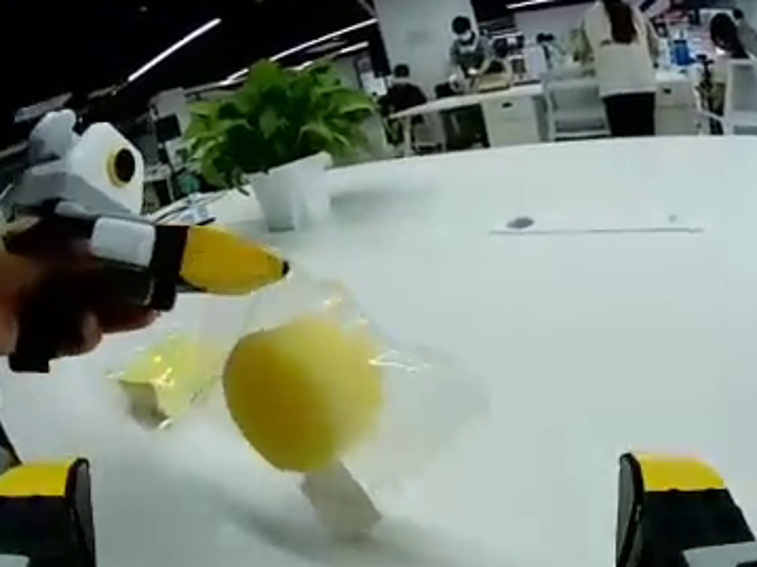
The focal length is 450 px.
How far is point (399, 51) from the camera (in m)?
5.43
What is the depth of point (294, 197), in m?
0.82
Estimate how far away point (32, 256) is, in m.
0.20
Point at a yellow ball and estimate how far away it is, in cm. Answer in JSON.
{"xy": [302, 380], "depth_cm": 19.1}
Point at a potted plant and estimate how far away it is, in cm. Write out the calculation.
Location: (275, 154)
Edges: (240, 184), (328, 70)
Apparent span = √((328 − 240)² + (184 − 70)²) = 144 px
Actual span ≈ 27.7 cm
Depth = focal length × actual span / apparent span = 450 × 27.7 / 144 = 86.6 cm
